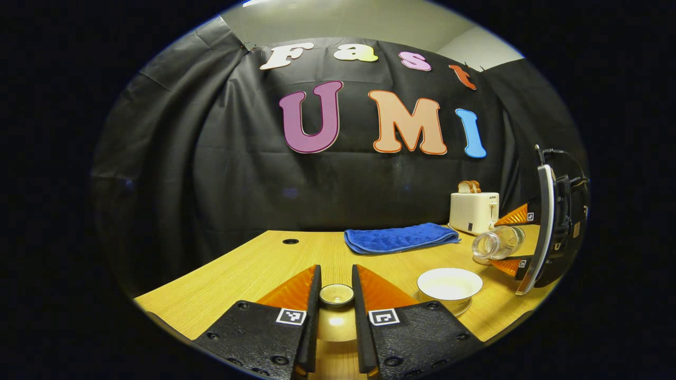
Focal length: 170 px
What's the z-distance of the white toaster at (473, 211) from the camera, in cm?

42.3 cm

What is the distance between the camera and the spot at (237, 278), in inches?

9.6 in

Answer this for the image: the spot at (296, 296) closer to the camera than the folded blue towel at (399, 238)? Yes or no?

yes

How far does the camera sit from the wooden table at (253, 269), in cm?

29.2 cm

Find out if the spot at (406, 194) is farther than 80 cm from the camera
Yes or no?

no

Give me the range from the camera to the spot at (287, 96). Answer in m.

0.599 m

